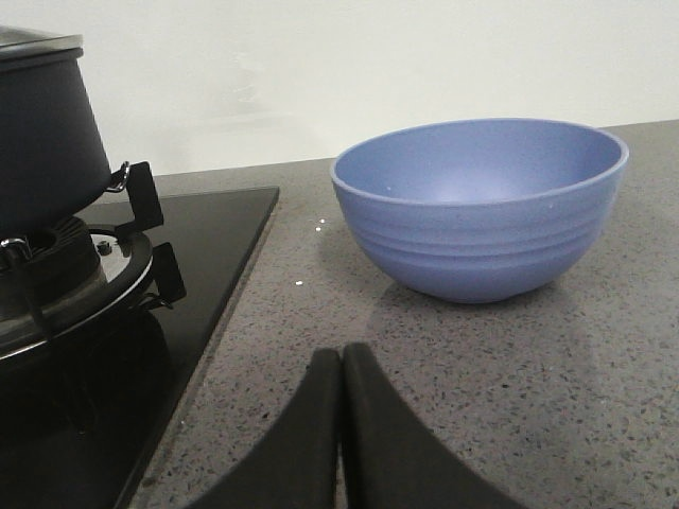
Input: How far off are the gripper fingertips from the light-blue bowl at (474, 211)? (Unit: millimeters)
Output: Roughly 117 millimeters
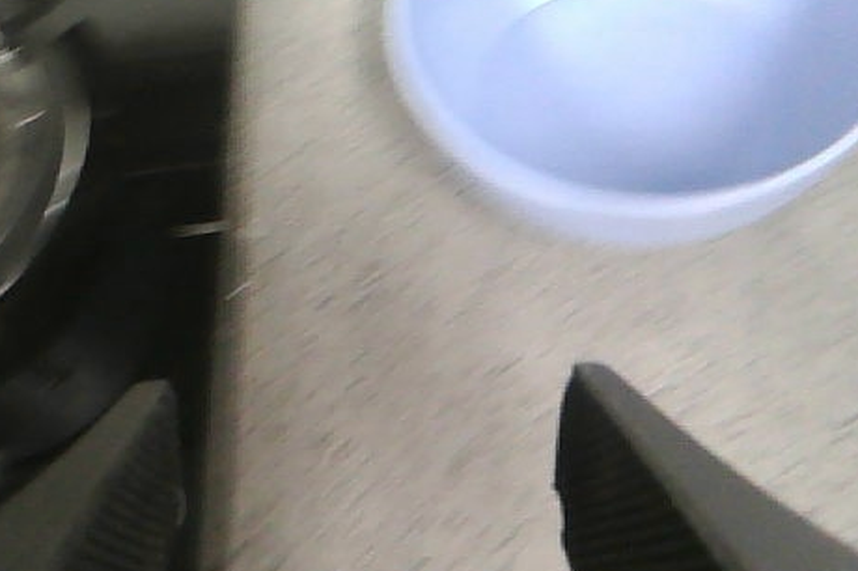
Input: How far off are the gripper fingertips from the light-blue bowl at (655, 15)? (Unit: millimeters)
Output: Roughly 261 millimeters
